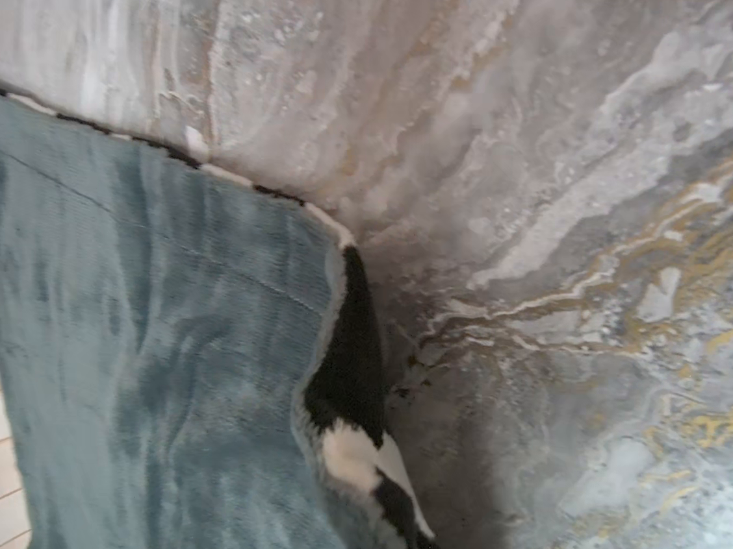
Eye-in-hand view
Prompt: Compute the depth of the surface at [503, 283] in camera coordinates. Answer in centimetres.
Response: 15.2 cm

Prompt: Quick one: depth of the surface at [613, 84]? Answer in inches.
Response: 4.9 in

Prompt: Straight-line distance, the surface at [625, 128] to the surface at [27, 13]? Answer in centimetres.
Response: 34.0 cm

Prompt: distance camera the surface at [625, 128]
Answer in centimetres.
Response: 12.5 cm

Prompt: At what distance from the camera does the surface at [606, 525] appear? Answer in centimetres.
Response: 14.5 cm

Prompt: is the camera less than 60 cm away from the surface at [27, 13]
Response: yes

